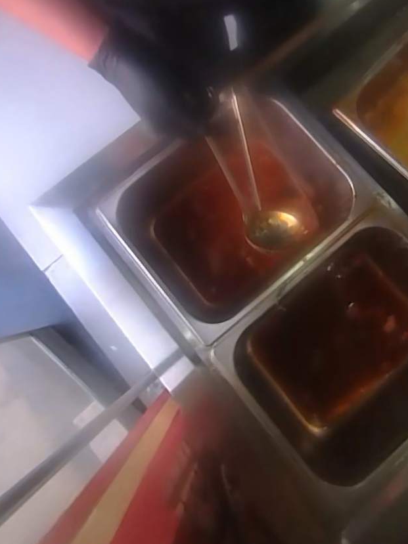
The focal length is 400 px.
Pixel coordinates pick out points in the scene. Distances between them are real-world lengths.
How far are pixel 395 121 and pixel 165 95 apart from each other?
1.609ft

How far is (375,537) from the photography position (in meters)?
0.535

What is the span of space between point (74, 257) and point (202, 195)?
0.843 feet

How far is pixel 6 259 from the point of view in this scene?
67.53 inches

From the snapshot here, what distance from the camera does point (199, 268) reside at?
2.334ft

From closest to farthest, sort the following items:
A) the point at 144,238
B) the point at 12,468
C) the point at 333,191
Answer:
the point at 333,191, the point at 144,238, the point at 12,468

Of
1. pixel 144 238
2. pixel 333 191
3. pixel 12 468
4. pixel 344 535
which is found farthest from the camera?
pixel 12 468

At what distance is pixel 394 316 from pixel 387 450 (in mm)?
200

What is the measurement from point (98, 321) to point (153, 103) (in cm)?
105.6

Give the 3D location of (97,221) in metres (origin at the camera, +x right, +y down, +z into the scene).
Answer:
(-0.147, -0.072, 0.576)

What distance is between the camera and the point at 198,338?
0.557 metres

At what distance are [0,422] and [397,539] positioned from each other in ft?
3.815

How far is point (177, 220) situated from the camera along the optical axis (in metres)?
0.716

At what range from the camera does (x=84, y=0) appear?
370mm

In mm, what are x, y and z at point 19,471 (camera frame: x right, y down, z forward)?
(-502, 541, 1265)

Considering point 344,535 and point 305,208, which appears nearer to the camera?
point 344,535

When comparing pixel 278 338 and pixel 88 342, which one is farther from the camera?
pixel 88 342

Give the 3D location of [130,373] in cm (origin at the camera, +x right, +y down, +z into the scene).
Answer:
(-22.2, 30.5, 133.8)

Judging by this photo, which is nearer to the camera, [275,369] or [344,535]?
[344,535]

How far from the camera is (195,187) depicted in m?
0.721

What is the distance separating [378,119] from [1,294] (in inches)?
57.57

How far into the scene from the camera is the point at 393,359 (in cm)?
65.8

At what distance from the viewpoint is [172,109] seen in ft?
1.430
